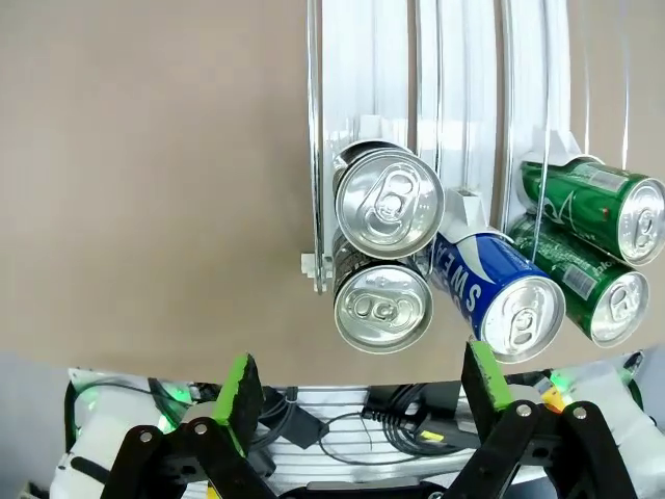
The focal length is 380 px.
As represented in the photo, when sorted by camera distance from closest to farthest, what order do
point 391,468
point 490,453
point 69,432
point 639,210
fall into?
point 490,453 → point 639,210 → point 69,432 → point 391,468

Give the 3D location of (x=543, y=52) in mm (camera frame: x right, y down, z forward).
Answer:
(178, -169, 248)

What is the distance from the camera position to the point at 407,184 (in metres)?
0.169

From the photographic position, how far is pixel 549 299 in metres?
0.170

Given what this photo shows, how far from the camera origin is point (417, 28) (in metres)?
0.245

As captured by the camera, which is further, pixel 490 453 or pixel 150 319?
pixel 150 319

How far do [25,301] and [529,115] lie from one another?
543 millimetres

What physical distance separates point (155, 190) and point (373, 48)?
8.21 inches

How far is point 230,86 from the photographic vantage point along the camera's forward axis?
0.263m

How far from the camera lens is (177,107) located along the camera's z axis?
267 millimetres

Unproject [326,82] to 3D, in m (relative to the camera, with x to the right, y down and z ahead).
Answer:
(-0.004, -0.126, 0.257)

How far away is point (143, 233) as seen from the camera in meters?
0.302

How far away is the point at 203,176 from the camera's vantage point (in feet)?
0.941

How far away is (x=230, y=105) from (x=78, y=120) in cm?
14.5

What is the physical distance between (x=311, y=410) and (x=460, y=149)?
443 mm

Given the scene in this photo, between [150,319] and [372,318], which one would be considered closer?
[372,318]

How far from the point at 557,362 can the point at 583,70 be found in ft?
1.003

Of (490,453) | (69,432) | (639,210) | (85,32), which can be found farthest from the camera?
(69,432)

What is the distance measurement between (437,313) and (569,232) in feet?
0.470

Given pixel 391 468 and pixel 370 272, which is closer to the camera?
pixel 370 272

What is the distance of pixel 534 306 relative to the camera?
6.72 inches

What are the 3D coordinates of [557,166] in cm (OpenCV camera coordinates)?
(16.0, -6.2, 23.0)

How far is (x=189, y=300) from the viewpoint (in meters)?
0.324
